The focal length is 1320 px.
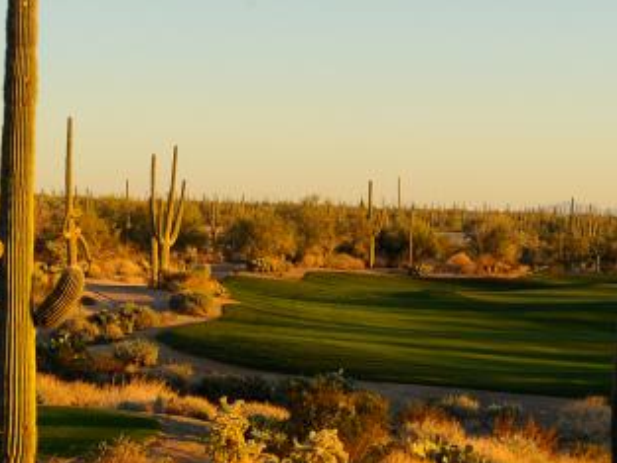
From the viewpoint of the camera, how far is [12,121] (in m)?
13.6

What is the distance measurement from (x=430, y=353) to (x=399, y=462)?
16238mm

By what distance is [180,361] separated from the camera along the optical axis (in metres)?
31.1

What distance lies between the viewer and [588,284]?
2300 inches

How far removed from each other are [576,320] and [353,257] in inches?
1104

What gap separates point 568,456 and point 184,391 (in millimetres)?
9102

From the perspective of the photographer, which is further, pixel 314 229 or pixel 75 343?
pixel 314 229

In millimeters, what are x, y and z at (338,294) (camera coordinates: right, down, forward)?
(1145, 2433, 50626)

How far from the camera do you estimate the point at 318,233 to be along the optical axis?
233 ft

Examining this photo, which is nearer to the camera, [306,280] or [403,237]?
[306,280]

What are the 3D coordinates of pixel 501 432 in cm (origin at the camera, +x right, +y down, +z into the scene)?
(334, 348, 2257)

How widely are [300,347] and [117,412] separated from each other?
11.8m

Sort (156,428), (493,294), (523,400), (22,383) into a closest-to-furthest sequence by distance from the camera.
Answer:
(22,383)
(156,428)
(523,400)
(493,294)

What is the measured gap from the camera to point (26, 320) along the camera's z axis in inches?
523

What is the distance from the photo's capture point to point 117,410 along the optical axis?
21682mm

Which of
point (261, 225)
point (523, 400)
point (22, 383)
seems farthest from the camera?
point (261, 225)

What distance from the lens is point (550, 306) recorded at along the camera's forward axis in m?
47.5

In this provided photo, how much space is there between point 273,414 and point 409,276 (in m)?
44.4

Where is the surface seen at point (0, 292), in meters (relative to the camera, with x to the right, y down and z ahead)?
(-3.06, 0.62, 13.27)

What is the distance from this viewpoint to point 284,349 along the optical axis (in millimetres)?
32101

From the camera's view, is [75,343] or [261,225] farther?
[261,225]

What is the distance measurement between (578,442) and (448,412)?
3.10 meters

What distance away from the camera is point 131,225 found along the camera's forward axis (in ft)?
223
